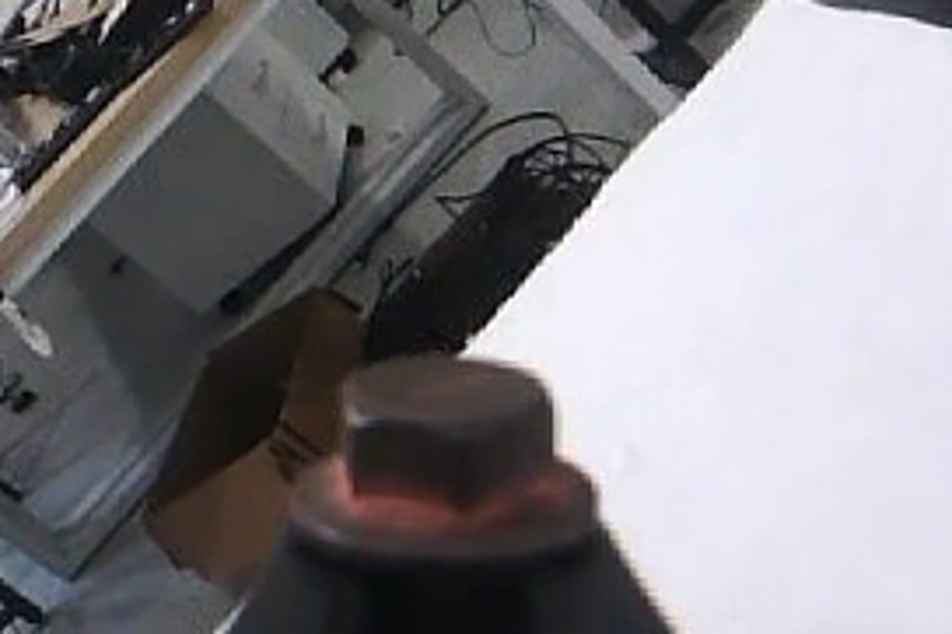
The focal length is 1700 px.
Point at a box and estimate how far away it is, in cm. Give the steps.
Pixel: (257, 418)
Edges: (190, 566), (327, 291)
Size in the image = sqrt((327 - 190)^2 + (566 - 291)^2) = 307 px
Real size: about 42.9 cm
Distance from the camera = focal length * real size / size in the image = 1700 * 42.9 / 307 = 237.6 cm
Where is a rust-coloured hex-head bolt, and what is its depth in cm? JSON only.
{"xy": [453, 471], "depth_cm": 10.4}
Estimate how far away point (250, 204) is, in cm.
338.8
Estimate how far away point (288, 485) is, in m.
2.248
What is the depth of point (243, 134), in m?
3.319
